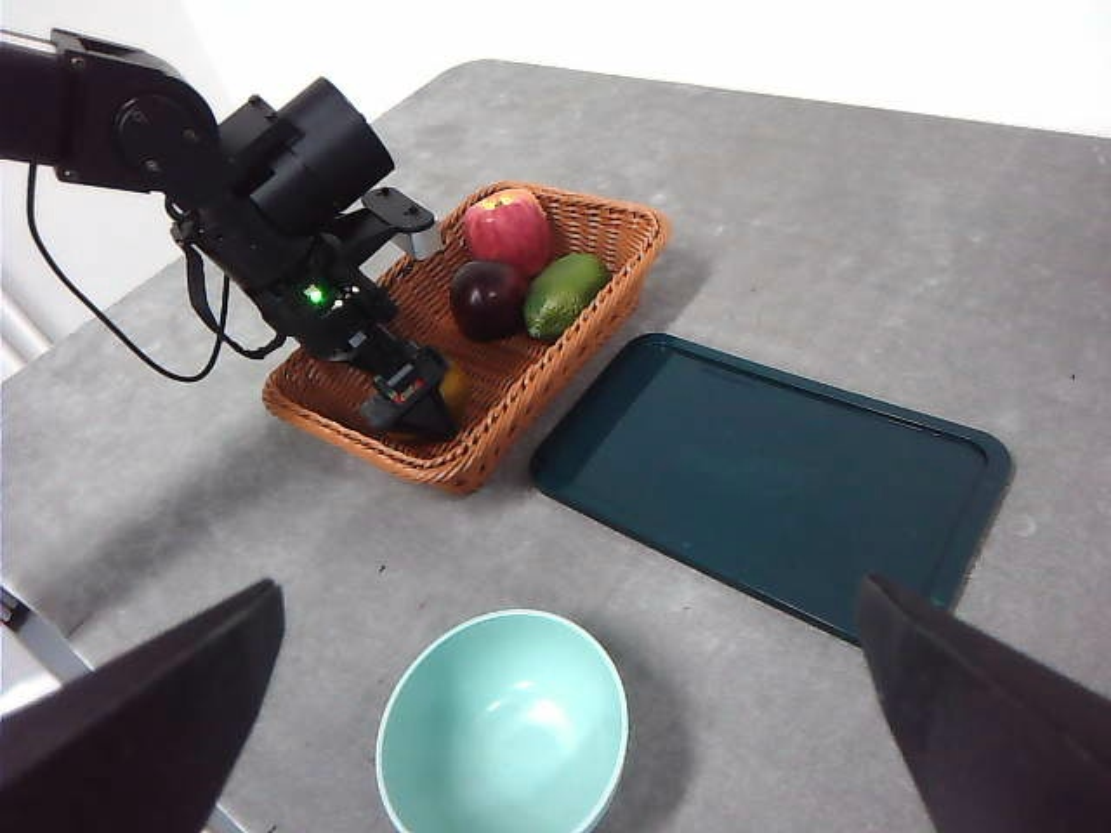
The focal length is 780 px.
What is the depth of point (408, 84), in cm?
114.2
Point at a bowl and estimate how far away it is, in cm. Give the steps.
Position in the image: (504, 729)
Edge pixels: (381, 721), (629, 721)
Span in pixels = 629 - 381 = 248 px
True span: about 12.4 cm
Depth = focal length * true span / span in pixels = 780 * 12.4 / 248 = 39.0 cm
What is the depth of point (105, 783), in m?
0.083
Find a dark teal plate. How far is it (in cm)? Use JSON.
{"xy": [773, 478], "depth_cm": 49.1}
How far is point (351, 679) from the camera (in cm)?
46.2
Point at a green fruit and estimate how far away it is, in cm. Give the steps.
Position in the image: (566, 292)
Edge pixels: (528, 332), (593, 255)
Span in pixels = sqrt((593 - 528)^2 + (332 - 255)^2) = 101 px
True span: about 7.6 cm
Depth = focal length * true span / span in pixels = 780 * 7.6 / 101 = 58.7 cm
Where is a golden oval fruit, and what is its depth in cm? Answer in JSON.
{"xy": [453, 387], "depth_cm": 54.8}
